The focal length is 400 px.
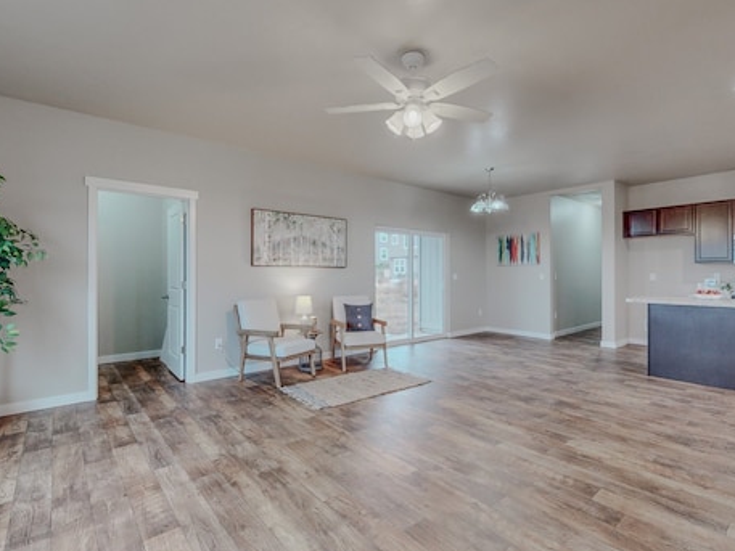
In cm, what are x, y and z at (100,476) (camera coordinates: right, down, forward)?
(-160, 121, 256)

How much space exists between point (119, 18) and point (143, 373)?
3.88 m

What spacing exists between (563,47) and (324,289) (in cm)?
399

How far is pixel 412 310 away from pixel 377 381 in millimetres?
2716

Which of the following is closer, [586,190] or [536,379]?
[536,379]

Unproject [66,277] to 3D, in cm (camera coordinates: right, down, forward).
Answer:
(-271, 1, 386)

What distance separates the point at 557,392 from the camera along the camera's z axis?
3.96 metres

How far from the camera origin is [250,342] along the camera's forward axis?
4.63m

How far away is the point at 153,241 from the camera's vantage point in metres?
5.99

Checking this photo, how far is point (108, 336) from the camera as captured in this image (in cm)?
563

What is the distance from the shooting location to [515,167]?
5.49 metres

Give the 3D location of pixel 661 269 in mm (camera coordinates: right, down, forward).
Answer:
(4753, -106, 6206)

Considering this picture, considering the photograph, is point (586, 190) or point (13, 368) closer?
point (13, 368)

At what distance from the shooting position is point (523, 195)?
24.2ft

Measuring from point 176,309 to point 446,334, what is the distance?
4.48 m

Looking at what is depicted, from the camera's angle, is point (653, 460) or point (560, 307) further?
point (560, 307)

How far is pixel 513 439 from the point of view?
290 centimetres

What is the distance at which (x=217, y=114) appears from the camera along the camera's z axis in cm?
387

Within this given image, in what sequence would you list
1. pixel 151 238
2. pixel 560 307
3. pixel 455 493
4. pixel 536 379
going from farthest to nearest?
pixel 560 307 → pixel 151 238 → pixel 536 379 → pixel 455 493

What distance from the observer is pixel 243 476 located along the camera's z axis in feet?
8.19

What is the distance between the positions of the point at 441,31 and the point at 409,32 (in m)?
0.20

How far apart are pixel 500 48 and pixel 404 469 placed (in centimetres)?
278

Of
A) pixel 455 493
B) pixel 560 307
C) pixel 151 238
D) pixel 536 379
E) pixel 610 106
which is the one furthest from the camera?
pixel 560 307
